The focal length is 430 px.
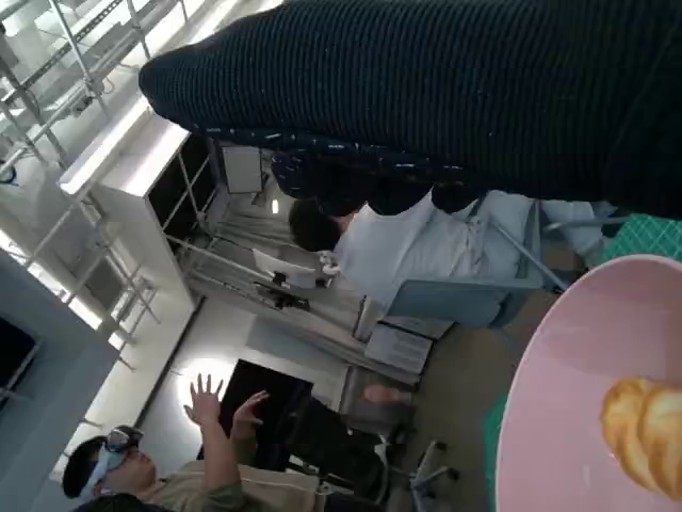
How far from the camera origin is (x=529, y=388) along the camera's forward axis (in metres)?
0.313

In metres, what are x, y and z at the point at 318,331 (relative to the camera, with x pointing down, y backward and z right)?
(0.801, -4.479, -0.227)

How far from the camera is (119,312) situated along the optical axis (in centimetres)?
410.4

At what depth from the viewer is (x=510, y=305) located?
1429mm

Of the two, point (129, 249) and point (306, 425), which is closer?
point (306, 425)

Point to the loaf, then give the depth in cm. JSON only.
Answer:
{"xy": [645, 427], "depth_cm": 21.6}

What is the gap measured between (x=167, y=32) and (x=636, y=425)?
3.984 m

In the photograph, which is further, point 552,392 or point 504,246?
point 504,246

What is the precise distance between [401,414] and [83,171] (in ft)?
11.018

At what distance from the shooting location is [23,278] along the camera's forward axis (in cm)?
250.6

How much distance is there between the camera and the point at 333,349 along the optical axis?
447.2 cm

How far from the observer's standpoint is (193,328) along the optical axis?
4.619m

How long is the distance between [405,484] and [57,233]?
9.690 ft

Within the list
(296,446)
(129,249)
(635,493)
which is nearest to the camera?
(635,493)

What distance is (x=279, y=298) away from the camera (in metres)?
4.260

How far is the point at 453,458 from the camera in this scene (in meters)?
2.721

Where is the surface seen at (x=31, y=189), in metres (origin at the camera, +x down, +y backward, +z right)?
(-0.396, -2.599, -1.880)

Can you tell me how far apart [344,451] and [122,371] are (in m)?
2.787
